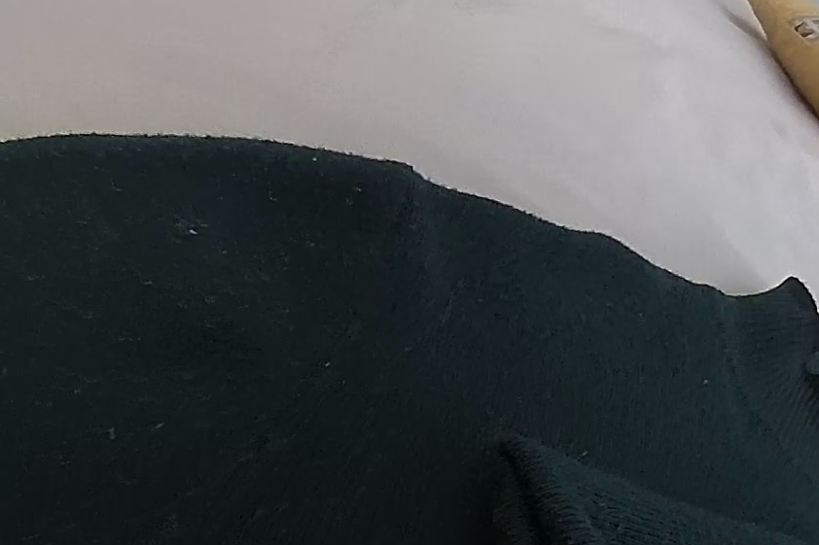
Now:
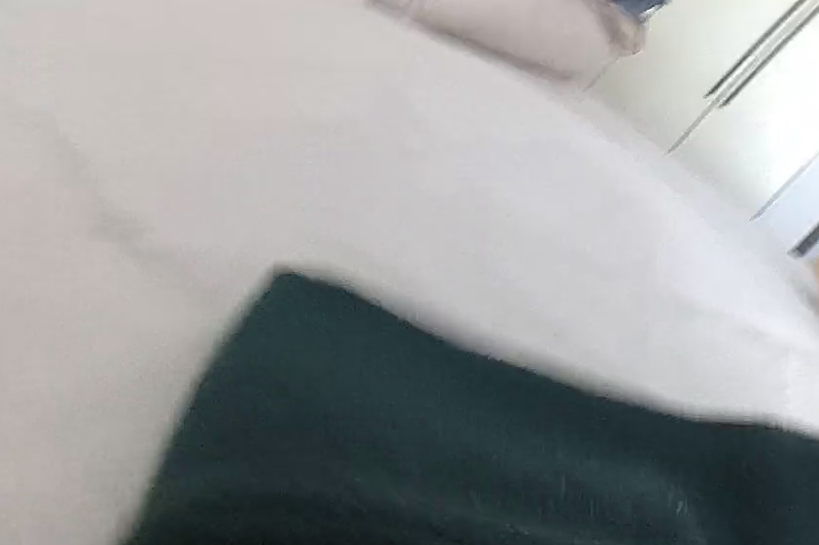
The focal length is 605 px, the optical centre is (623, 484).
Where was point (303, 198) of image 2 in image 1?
out of view
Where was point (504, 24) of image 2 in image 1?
out of view
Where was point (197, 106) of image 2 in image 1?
out of view
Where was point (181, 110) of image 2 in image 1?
out of view
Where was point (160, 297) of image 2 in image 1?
out of view
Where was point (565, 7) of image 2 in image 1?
out of view
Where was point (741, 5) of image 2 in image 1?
out of view
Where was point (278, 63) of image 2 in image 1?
out of view
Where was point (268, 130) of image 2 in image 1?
out of view
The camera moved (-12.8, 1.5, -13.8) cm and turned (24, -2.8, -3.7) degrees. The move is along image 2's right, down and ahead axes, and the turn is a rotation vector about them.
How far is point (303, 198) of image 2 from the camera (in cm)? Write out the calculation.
In image 1: out of view, so can't triangulate
Depth ~ 20.9 cm
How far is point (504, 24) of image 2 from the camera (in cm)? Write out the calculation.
In image 1: out of view, so can't triangulate
Depth ~ 78.8 cm
